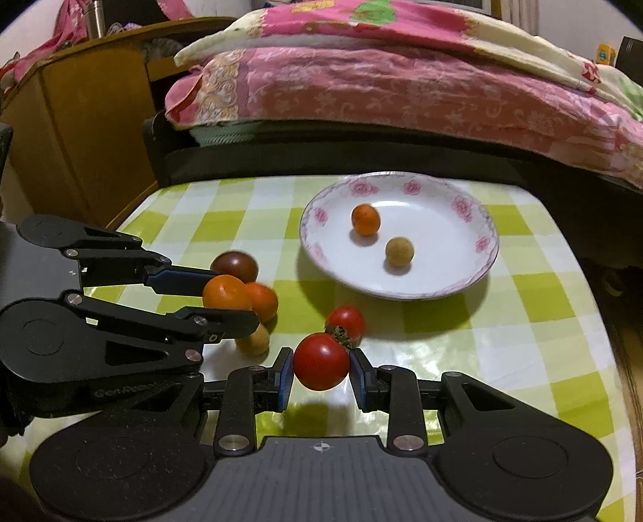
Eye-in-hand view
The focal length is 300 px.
### Is the point at (272, 49) less than 0.71 m out from the lens? True or false?
True.

### Is the plate near (488, 257) less than 0.4 m out from the lens? True or false?
True.

### Is the tablecloth near (522, 321) less than 0.4 m out from the lens? True or false?
True.

### Is the tomato near (320, 362) less than 0.2 m out from the lens? True or false?
True.

